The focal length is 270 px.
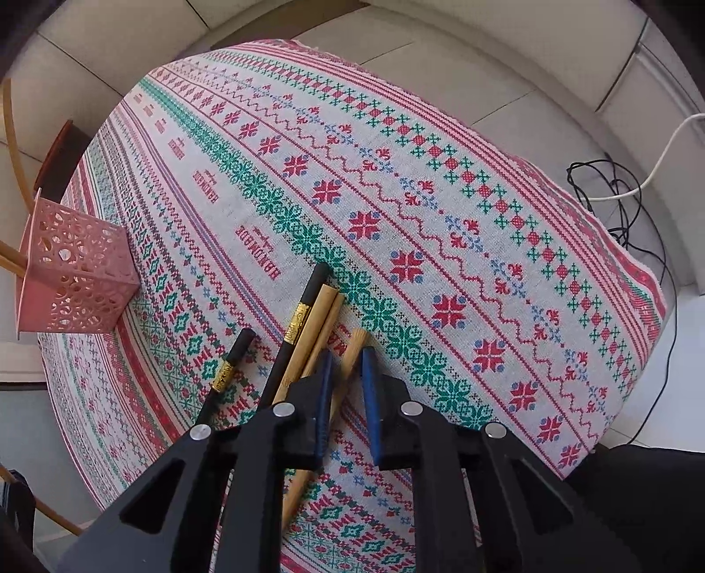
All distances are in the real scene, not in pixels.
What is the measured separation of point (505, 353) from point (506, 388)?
17 mm

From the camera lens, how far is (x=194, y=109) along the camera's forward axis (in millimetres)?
179

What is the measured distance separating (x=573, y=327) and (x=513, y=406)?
0.05 meters

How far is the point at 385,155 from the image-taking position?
13.2cm

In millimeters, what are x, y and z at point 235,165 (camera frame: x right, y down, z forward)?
(-74, -82, 154)

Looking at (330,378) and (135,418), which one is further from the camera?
(135,418)

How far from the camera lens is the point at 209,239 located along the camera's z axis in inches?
5.91

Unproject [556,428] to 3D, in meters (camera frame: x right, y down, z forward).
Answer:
(0.107, 0.070, 0.095)

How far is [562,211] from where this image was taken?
0.11m

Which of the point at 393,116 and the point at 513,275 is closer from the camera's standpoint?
the point at 513,275

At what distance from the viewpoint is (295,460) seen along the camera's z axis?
65mm

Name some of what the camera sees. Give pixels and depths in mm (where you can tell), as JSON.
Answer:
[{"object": "wooden chopstick", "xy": [353, 353], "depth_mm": 120}, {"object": "black cable", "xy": [617, 190]}]

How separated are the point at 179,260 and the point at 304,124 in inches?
4.68

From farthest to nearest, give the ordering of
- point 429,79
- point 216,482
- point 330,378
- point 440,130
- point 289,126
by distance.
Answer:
point 429,79 > point 289,126 > point 440,130 > point 330,378 > point 216,482

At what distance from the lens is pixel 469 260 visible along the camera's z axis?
0.12 meters

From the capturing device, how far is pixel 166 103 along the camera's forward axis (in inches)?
7.86

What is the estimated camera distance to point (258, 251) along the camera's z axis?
14.1 cm

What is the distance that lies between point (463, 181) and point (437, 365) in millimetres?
91
